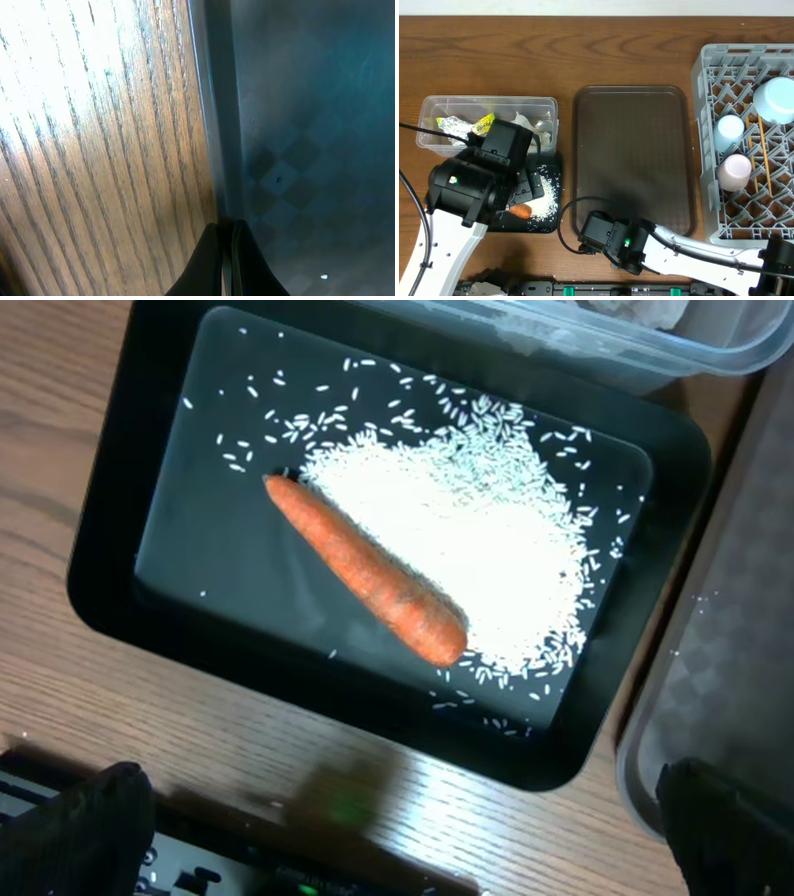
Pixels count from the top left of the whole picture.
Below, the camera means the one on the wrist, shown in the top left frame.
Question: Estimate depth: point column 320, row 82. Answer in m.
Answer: 0.090 metres

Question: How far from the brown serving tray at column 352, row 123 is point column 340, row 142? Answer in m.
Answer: 0.008 metres

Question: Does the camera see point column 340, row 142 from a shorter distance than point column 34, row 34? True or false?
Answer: false

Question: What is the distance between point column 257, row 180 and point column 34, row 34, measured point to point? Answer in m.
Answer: 0.087 metres

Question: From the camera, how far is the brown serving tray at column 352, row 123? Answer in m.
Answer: 0.098 metres

